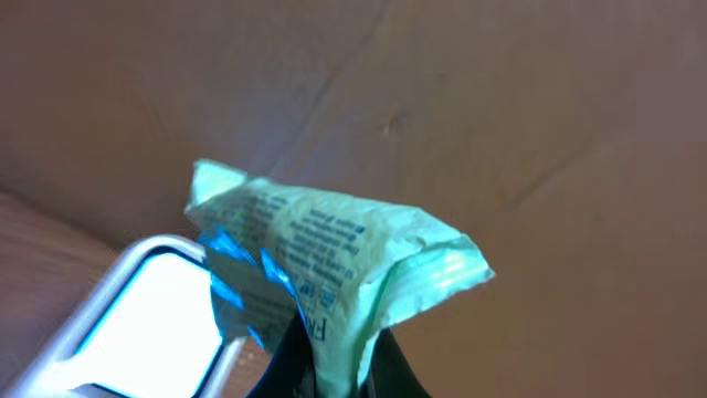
What's the distance to the green packet located at (330,249) from the camera position? If it isn't there, say "NOT_FOUND". 0.08 meters
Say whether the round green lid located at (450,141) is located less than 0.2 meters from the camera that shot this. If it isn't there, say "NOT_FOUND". NOT_FOUND
